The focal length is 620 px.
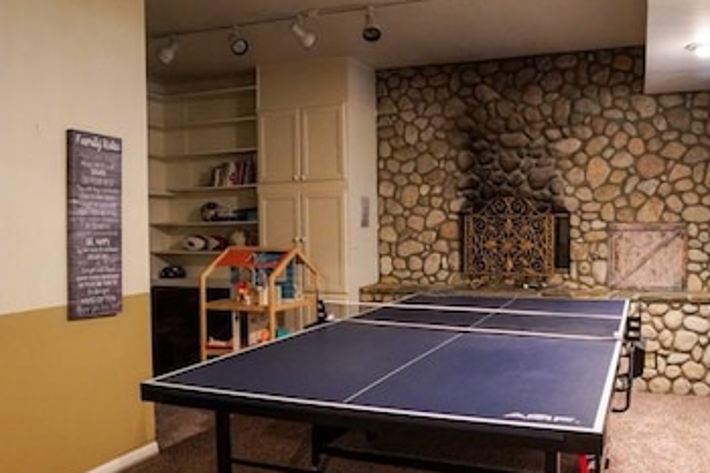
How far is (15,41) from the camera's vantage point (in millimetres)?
2765

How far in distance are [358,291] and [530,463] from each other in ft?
7.39

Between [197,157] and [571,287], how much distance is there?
137 inches

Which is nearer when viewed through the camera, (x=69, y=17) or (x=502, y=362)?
(x=502, y=362)

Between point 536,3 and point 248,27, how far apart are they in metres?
1.86

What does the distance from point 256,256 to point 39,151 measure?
1596mm

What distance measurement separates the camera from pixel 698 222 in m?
4.28

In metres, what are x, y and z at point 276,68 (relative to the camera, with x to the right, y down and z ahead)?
(-0.61, -1.36, 5.11)

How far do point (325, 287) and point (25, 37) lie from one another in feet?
9.01

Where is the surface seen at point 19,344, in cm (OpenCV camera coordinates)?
(-140, 46, 277)

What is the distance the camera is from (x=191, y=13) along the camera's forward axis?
12.9ft

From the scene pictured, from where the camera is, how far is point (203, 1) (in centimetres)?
371

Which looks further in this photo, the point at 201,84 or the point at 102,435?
the point at 201,84

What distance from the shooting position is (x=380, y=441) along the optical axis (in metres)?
3.46

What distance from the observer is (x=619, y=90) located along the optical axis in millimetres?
4460

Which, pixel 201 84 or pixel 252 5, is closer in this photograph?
pixel 252 5

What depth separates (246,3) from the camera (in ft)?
12.2

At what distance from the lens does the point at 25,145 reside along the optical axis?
9.18 feet

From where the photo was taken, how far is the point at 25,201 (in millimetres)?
2799

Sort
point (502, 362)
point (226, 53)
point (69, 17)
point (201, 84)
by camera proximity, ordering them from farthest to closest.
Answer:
point (201, 84) > point (226, 53) > point (69, 17) > point (502, 362)

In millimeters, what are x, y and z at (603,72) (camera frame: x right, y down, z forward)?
(1885, -1240, 4491)

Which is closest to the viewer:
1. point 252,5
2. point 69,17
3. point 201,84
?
point 69,17

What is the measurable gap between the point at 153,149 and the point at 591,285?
405cm
